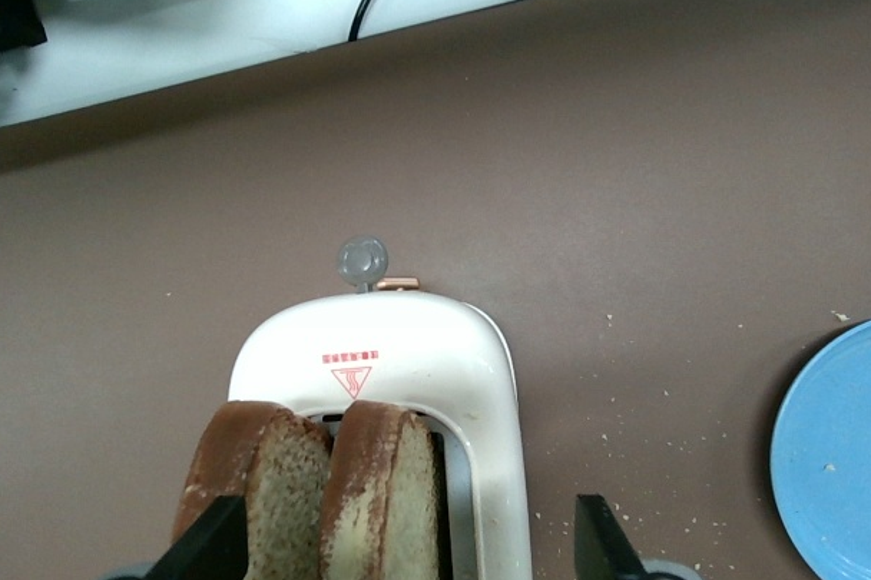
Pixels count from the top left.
**Question:** Robot, is the blue plate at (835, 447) under 18 centimetres from your finger tips?
**Answer:** No.

